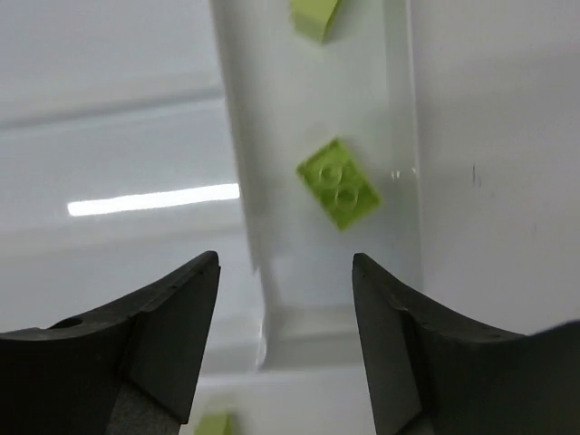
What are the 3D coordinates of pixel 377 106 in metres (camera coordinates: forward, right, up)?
(0.219, 0.049, 0.067)

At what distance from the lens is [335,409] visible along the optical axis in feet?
0.81

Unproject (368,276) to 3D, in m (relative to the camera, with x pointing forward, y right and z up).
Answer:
(0.114, 0.023, -0.020)

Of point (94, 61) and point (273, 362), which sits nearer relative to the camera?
point (94, 61)

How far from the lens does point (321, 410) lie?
0.25 metres

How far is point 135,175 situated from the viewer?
0.22 metres

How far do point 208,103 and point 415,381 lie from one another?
0.639 feet

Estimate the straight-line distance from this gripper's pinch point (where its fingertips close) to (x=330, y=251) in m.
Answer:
0.09

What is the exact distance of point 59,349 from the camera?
5.1cm

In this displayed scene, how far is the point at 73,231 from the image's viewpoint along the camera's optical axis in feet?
0.74

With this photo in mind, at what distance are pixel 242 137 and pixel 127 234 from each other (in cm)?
9.6

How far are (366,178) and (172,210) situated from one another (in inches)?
4.79

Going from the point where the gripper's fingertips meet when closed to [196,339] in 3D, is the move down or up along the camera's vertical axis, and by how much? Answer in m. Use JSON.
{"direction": "down", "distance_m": 0.022}

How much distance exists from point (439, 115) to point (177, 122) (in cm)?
16.3

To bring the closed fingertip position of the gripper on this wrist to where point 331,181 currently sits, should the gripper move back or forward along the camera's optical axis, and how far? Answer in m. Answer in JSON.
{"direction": "forward", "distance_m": 0.056}

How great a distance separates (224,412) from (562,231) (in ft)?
0.85

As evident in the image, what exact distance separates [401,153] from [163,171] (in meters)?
0.15

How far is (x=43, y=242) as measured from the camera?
0.23 m

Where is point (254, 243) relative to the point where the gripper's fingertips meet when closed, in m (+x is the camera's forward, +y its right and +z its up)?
(0.079, -0.022, 0.001)

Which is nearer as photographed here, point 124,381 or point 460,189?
point 124,381

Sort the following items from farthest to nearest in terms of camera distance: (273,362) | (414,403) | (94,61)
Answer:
(273,362) > (94,61) > (414,403)

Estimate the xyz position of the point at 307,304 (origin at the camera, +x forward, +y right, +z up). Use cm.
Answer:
(23.6, 0.6, -5.9)

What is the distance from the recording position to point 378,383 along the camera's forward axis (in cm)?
9.9

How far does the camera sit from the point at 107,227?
0.740ft

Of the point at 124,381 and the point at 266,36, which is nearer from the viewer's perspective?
the point at 124,381

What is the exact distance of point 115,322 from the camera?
0.07m

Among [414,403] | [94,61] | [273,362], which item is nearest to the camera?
[414,403]
